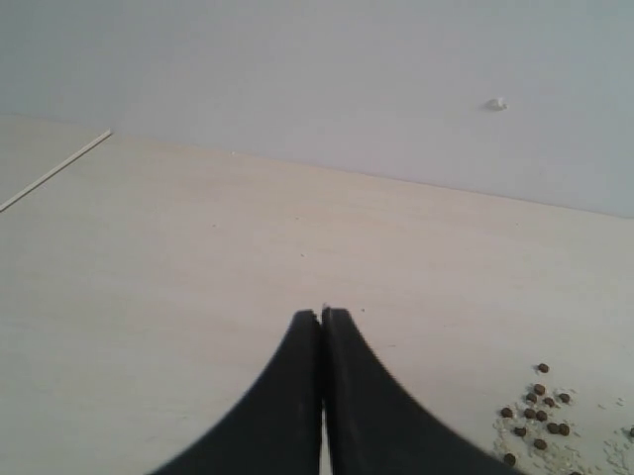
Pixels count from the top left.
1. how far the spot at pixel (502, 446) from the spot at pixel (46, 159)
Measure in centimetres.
58.9
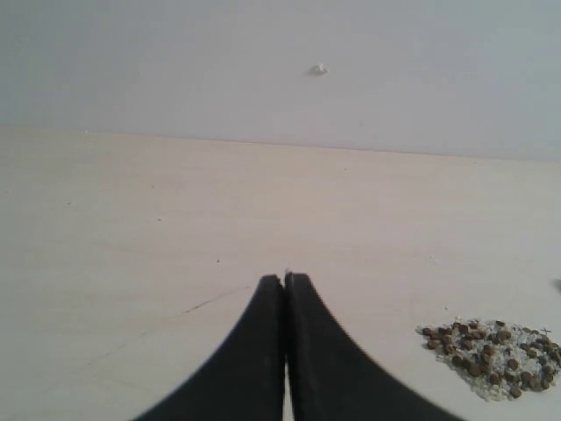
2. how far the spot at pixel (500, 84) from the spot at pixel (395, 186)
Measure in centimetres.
24.6
